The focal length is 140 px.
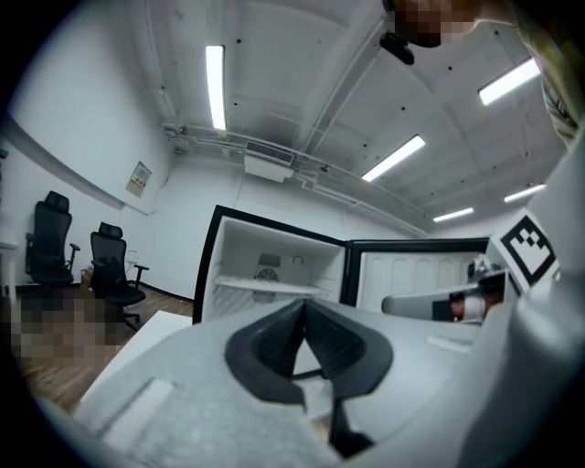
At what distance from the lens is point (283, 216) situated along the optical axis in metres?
3.032

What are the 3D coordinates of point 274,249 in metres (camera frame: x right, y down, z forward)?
(-0.088, 0.065, 0.555)

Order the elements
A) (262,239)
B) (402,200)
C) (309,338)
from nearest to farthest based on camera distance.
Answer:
1. (309,338)
2. (262,239)
3. (402,200)

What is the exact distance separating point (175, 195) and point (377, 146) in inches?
170.52

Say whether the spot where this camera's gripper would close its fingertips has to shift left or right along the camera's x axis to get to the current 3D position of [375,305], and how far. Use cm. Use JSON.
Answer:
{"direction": "right", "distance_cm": 20.6}

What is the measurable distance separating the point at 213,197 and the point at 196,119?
1.593 m

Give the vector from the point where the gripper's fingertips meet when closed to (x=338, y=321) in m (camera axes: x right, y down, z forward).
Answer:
(0.017, -0.001, -0.038)

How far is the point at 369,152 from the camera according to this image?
2404 mm

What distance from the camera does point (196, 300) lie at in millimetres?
248

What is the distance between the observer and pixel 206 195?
2.591 meters

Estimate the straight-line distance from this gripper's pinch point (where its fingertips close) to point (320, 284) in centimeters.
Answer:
42.2

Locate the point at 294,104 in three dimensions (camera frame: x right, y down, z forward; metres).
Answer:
(-0.022, -2.031, 1.710)

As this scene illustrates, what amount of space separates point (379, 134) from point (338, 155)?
0.953 meters

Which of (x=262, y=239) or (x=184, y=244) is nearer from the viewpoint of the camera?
(x=262, y=239)

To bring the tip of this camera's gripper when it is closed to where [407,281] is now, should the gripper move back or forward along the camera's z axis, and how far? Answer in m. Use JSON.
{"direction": "forward", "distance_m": 0.180}

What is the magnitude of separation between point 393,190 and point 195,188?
5016 mm

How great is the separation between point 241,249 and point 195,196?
292.6 cm

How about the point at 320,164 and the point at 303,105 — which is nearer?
the point at 303,105

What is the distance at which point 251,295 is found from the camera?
19.39 inches

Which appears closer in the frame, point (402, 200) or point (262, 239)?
point (262, 239)

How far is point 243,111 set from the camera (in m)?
1.853

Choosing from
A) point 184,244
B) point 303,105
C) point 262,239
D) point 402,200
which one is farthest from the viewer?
point 402,200

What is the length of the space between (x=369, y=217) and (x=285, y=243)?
3989 millimetres

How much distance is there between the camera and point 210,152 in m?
2.613

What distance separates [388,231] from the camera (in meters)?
3.927

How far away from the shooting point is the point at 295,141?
2426 millimetres

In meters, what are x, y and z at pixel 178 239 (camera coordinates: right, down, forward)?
(-2.413, 0.120, 2.336)
